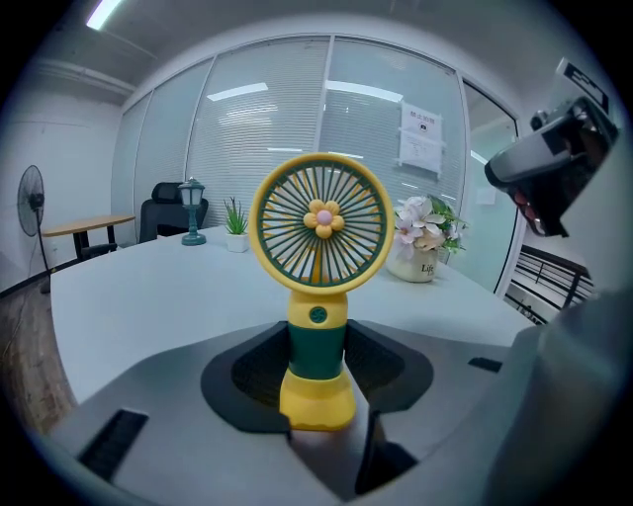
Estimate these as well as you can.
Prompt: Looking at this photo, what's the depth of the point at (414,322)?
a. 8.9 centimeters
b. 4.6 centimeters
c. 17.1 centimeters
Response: c

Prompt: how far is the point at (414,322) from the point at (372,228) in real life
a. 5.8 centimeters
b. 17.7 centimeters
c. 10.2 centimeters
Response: b

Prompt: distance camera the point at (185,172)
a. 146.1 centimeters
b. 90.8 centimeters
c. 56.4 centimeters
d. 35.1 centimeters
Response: b

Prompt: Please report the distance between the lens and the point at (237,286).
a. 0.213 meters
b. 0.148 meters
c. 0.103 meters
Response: a

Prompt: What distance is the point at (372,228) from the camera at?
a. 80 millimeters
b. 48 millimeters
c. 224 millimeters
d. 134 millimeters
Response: a

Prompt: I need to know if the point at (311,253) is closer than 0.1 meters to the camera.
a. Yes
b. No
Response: a

